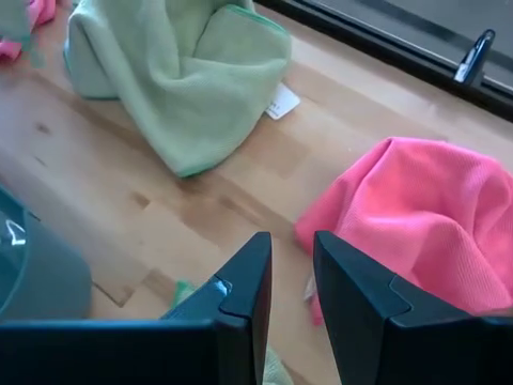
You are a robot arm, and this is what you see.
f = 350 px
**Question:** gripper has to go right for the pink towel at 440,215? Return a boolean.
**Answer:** true

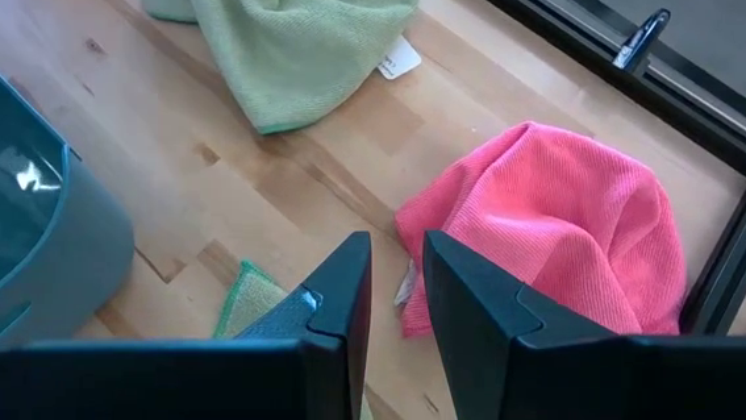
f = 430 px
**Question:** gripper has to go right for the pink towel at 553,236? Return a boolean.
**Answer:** true

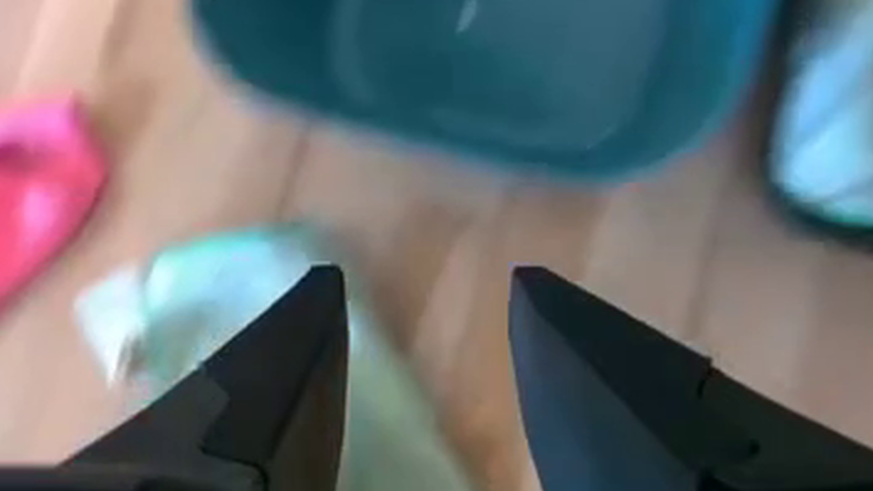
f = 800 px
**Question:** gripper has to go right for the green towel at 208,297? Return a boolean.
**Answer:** false

